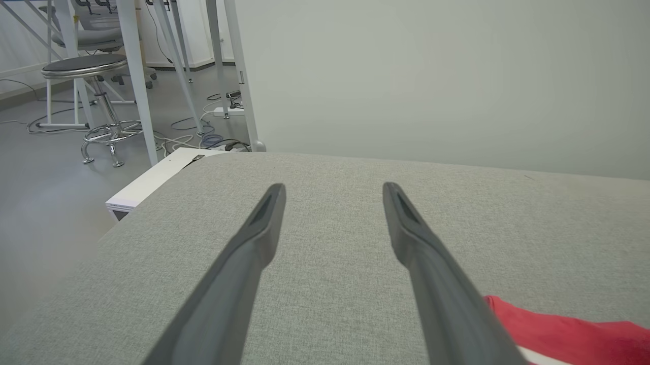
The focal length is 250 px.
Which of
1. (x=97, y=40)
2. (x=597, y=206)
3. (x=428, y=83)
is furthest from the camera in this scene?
(x=97, y=40)

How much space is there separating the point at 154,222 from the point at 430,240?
1.232ft

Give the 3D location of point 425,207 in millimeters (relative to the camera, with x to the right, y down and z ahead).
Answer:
(138, 47, 338)

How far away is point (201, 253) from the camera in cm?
28.5

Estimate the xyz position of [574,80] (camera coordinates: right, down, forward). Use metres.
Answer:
(0.534, -0.198, 0.503)

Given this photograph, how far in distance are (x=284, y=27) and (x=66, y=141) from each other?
1716mm

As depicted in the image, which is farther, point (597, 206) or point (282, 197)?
point (597, 206)

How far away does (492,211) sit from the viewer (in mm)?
330

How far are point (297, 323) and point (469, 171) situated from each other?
380 millimetres

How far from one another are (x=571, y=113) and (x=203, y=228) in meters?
0.781

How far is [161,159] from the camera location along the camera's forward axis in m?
1.203

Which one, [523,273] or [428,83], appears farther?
[428,83]

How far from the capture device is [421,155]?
686 mm

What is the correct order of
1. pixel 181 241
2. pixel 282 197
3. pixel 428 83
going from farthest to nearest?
pixel 428 83
pixel 181 241
pixel 282 197

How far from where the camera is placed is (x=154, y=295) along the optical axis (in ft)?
0.798

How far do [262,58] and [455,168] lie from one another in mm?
526

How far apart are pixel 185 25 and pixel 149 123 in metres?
2.214

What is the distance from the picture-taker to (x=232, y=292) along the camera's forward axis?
62 mm

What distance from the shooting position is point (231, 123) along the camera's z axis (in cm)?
157.2

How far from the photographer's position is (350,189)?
376 mm

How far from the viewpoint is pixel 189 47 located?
2.691m

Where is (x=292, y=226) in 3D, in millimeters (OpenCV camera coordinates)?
(-40, 68, 314)

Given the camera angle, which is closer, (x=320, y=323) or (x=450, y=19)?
(x=320, y=323)
